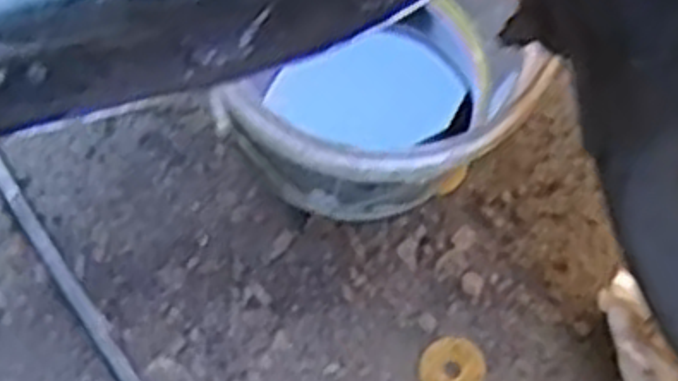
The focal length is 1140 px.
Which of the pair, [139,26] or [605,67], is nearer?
[139,26]

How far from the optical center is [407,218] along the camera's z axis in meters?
1.048

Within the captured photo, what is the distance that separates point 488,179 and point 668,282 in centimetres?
37.7

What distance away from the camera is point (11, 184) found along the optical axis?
3.351ft

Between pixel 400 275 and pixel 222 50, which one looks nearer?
pixel 222 50

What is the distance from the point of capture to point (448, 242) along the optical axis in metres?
1.044

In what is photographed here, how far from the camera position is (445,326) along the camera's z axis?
102.2 cm

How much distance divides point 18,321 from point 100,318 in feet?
0.238

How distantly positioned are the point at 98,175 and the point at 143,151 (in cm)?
4.6

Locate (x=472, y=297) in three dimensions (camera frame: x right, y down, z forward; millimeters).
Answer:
(121, 97, 1032)

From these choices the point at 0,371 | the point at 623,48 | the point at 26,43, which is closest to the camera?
the point at 26,43

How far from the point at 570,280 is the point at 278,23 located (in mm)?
496

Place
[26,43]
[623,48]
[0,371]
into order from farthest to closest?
[0,371] → [623,48] → [26,43]

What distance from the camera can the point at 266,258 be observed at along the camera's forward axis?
3.356 ft

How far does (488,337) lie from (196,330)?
0.859 ft

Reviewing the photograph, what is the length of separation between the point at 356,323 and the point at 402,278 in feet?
0.193

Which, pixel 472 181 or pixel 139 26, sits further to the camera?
pixel 472 181

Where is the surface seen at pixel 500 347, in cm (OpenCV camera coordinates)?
(14.5, 14.1, 102.3)

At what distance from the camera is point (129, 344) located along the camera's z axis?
39.34 inches

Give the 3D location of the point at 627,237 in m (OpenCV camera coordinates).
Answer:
(0.179, 0.029, 0.707)

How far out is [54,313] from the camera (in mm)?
1005

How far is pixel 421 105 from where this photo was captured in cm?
135.4

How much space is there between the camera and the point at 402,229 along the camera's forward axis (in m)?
1.043
